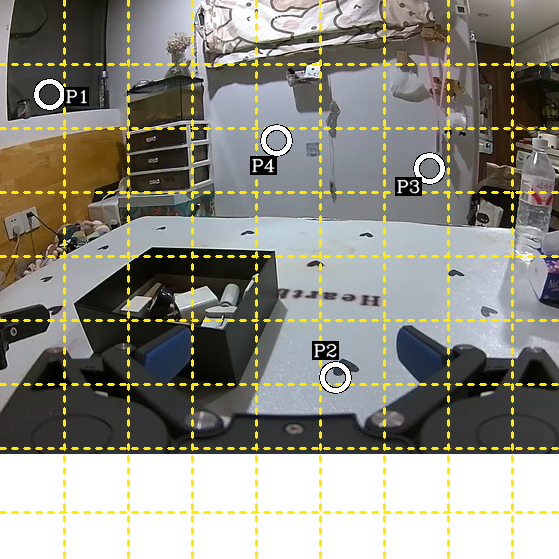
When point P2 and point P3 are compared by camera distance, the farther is point P3.
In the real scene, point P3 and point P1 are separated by 171.7 centimeters, point to point.
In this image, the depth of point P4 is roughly 132.0 centimeters.
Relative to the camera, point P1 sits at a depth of 110.2 centimeters.
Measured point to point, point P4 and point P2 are 116.5 centimeters apart.
